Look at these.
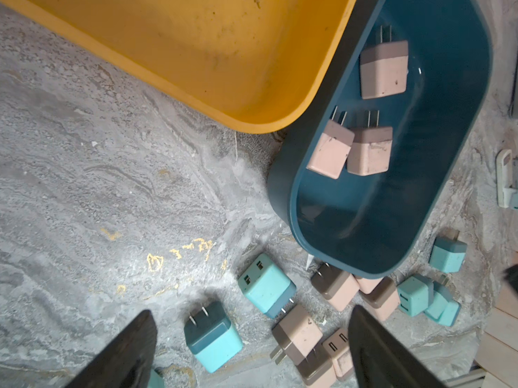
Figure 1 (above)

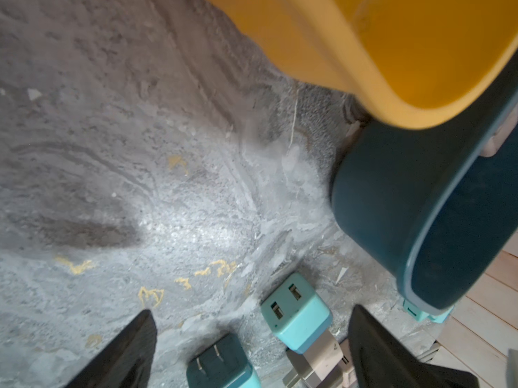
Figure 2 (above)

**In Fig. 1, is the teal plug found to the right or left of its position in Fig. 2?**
Left

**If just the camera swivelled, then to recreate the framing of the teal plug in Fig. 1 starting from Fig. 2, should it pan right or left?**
Right

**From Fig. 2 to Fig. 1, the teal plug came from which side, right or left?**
Right

